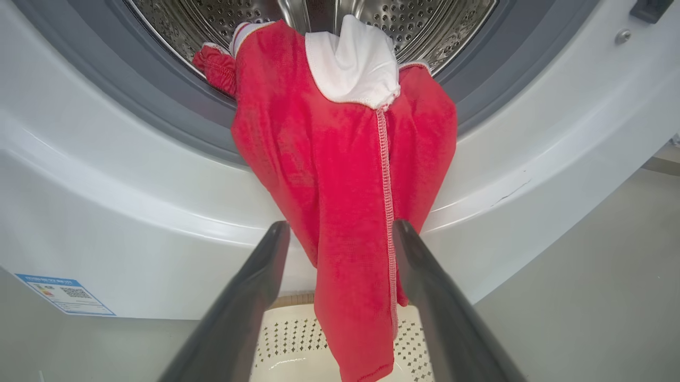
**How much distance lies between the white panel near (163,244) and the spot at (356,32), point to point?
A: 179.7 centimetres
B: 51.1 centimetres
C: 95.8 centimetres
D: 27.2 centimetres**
D

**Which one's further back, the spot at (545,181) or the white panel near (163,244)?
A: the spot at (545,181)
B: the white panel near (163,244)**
B

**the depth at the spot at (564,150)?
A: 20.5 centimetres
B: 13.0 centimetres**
A

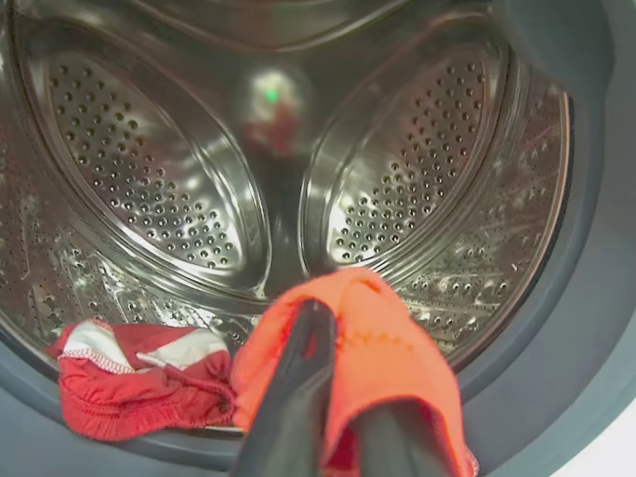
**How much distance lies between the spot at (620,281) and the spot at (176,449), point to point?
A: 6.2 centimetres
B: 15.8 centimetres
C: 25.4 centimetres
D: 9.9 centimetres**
C

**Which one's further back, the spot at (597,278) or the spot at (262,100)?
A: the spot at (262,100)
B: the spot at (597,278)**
A

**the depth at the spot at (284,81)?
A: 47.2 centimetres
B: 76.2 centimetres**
A

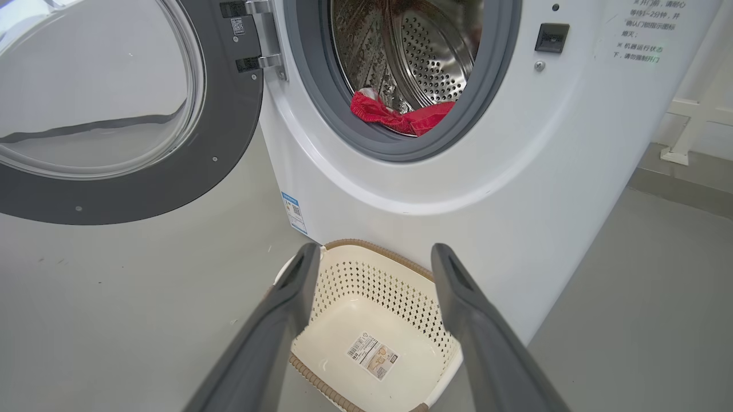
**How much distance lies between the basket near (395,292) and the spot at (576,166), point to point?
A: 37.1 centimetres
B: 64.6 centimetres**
A

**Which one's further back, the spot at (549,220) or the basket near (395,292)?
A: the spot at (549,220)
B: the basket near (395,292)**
B

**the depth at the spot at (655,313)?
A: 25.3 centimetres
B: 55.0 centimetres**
B

